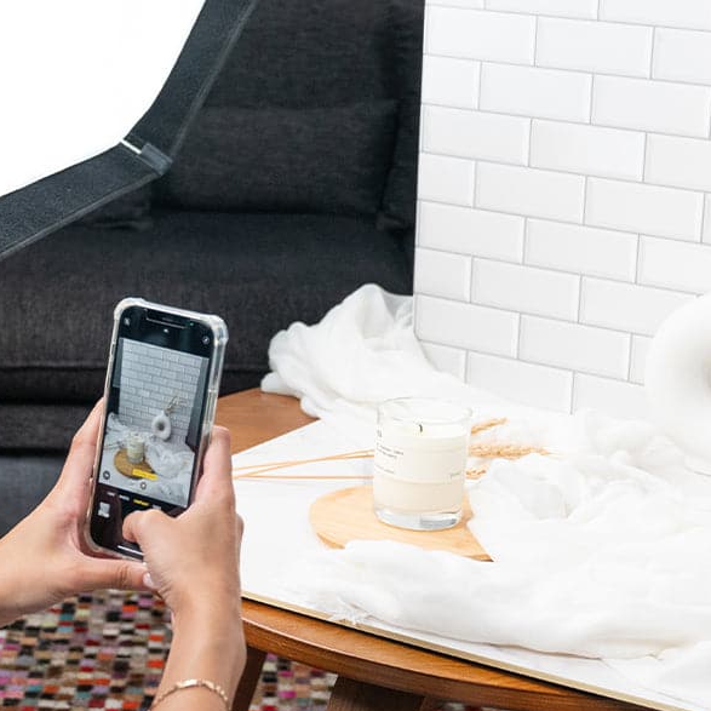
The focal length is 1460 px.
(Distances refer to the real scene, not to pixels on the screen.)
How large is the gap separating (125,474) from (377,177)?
1.85m

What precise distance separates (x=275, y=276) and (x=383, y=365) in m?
0.65

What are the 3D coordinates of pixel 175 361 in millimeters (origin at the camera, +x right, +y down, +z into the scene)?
(-119, 4, 960)

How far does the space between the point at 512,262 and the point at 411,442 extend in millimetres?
521

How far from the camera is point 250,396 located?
1733mm

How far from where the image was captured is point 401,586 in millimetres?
1103

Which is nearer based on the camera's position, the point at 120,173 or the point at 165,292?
the point at 120,173

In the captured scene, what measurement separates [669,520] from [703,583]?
4.4 inches

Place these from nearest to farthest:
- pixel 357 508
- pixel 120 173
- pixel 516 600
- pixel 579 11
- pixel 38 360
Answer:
pixel 120 173, pixel 516 600, pixel 357 508, pixel 579 11, pixel 38 360

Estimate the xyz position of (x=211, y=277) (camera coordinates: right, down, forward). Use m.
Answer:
(-0.23, -0.12, 2.32)

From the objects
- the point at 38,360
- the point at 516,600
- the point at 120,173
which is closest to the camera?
the point at 120,173

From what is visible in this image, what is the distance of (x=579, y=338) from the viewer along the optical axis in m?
1.70

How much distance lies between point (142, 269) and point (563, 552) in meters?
1.29

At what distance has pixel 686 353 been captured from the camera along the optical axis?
1.47 m

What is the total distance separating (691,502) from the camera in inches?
50.0

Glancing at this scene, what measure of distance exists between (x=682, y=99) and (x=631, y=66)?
2.8 inches

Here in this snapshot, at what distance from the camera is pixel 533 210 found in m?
1.70

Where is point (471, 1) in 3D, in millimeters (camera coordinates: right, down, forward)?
(136, -413, 1696)

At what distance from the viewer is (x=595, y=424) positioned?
4.83ft

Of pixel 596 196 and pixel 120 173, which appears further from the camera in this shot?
pixel 596 196

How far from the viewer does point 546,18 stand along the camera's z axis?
164cm

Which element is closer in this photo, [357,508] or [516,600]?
[516,600]

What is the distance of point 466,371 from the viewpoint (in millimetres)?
1793
